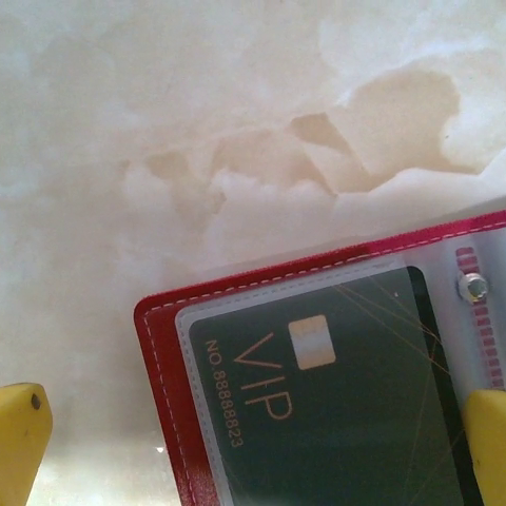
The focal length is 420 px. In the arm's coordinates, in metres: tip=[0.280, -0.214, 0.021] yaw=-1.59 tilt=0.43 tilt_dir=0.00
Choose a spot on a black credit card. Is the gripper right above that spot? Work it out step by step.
Black credit card: at (344, 401)
Going straight down, the gripper lands at: (254, 407)
Gap right in the image ≈ 0.020 m
Gap up in the image ≈ 0.002 m
Image right, in the arm's axes = (cos(yaw), sin(yaw)) = (cos(-1.59), sin(-1.59)) = (-0.019, -1.000)
Image up, in the arm's axes = (-sin(yaw), cos(yaw)) = (1.000, -0.019)
Move = gap right · image right + gap up · image up = 0.020 · (-0.019, -1.000) + 0.002 · (1.000, -0.019) = (0.002, -0.020) m
New position = tip + move = (0.280, -0.214) + (0.002, -0.020) = (0.282, -0.234) m
Distance to move = √(0.002² + (-0.020)²) = 0.02010 m
Lined up (within 0.02 m)? 0.02010 ≥ 0.02, so no
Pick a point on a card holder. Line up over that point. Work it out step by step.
Card holder: at (167, 369)
Going straight down, the gripper lands at: (254, 407)
Gap right in the image ≈ -0.020 m
Gap up in the image ≈ 0.009 m
Image right, in the arm's axes = (cos(yaw), sin(yaw)) = (cos(-1.59), sin(-1.59)) = (-0.019, -1.000)
Image up, in the arm's axes = (-sin(yaw), cos(yaw)) = (1.000, -0.019)
Move = gap right · image right + gap up · image up = -0.020 · (-0.019, -1.000) + 0.009 · (1.000, -0.019) = (0.009, 0.020) m
New position = tip + move = (0.280, -0.214) + (0.009, 0.020) = (0.289, -0.194) m
Distance to move = √(0.009² + 0.020²) = 0.022 m
Lined up to begin with (within 0.02 m)? 0.022 ≥ 0.02, so no
